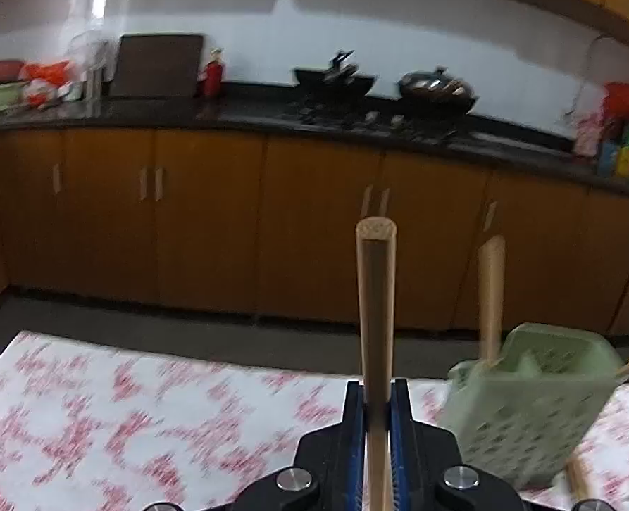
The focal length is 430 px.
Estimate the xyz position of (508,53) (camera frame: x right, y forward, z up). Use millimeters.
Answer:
(852, 1704, 951)

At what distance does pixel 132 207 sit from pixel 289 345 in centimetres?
74.6

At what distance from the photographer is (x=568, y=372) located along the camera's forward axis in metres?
0.313

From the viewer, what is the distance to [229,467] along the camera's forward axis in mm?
332

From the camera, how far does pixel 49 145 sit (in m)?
1.330

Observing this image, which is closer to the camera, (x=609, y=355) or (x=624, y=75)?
(x=609, y=355)

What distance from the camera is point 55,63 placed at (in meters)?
1.714

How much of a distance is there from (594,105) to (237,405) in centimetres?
219.2

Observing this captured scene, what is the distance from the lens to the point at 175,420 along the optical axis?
1.216 feet

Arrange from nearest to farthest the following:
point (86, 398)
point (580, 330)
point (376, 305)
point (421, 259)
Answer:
point (376, 305)
point (86, 398)
point (421, 259)
point (580, 330)

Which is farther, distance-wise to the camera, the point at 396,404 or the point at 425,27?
the point at 425,27

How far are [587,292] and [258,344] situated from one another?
134.6 centimetres

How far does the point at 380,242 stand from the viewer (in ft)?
0.283

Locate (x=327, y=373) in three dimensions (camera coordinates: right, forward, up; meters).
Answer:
(0.040, 1.424, -0.394)

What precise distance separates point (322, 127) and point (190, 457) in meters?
1.177

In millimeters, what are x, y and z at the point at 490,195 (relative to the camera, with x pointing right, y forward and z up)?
(600, 1403, 215)

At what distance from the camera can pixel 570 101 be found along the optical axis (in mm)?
1765

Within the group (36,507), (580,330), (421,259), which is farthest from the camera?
(580,330)

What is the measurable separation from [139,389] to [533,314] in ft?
5.254

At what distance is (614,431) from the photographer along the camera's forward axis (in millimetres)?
389

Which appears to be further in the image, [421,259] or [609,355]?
[421,259]

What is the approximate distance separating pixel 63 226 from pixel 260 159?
2.643ft

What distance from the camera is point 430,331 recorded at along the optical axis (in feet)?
5.531
